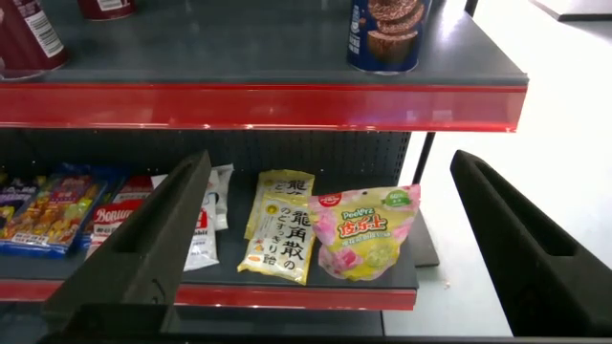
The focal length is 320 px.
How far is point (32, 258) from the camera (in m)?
0.62
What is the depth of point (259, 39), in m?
0.35
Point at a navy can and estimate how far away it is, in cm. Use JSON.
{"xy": [387, 20], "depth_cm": 24.8}
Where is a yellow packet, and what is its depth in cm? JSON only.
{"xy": [279, 249], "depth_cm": 61.8}
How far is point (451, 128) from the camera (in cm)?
28.4
